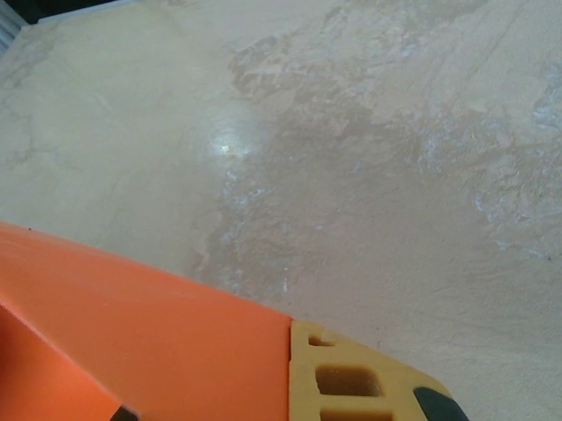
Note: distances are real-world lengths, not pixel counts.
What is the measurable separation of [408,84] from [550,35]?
0.341 feet

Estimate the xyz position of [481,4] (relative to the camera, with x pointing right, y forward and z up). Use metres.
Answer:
(0.165, 0.313, 0.170)

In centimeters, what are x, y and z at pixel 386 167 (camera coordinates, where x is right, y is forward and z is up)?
(7.6, 27.9, 3.1)

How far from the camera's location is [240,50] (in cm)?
40.4

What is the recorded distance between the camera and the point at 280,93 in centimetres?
35.3

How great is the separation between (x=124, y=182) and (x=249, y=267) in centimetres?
17.1

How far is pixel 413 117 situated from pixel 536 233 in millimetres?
117

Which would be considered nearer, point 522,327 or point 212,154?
point 522,327

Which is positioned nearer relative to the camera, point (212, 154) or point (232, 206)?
point (232, 206)

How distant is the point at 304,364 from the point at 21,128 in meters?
0.556

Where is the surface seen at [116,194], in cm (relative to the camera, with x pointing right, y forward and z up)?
(-15.6, 37.4, 1.6)

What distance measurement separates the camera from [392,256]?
0.816 ft

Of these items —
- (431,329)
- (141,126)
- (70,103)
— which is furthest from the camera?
(70,103)

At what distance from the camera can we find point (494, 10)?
1.002 feet

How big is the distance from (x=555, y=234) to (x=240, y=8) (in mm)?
386

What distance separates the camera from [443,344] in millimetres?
217

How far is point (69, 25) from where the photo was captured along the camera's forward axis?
58.8cm

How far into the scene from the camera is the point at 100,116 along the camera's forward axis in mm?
443

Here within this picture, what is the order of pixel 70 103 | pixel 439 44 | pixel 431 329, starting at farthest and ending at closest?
pixel 70 103, pixel 439 44, pixel 431 329

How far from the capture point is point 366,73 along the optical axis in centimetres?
32.5

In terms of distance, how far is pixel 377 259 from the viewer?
0.826ft

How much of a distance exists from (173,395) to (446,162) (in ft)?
0.809

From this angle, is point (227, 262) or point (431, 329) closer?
point (431, 329)
